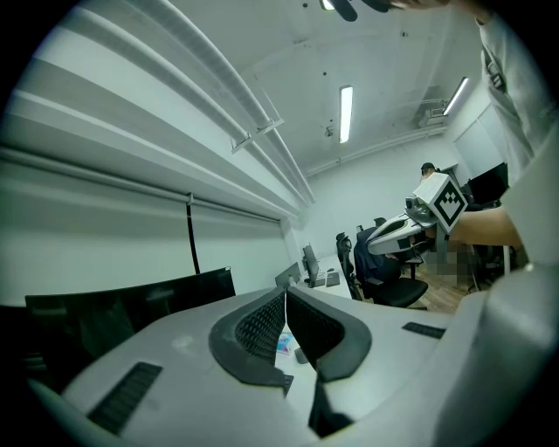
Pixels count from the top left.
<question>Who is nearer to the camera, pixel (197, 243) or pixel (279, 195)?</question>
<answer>pixel (197, 243)</answer>
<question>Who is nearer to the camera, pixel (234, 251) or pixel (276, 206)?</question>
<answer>pixel (234, 251)</answer>
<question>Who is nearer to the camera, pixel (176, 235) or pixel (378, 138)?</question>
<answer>pixel (176, 235)</answer>
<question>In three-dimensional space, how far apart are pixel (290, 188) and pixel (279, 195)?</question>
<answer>0.26 metres</answer>
